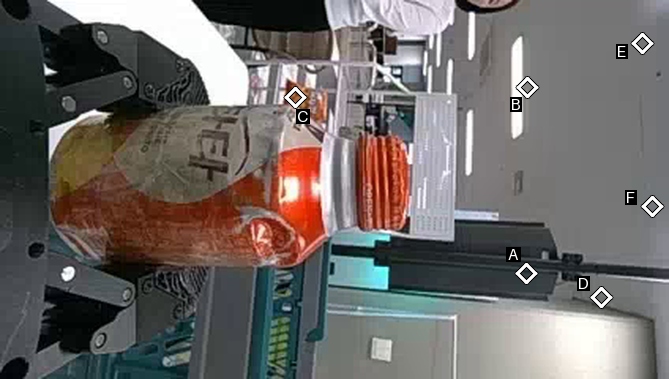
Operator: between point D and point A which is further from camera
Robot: point D
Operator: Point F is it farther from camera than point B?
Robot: no
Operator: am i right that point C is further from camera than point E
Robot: no
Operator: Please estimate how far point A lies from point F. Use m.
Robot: 1.41
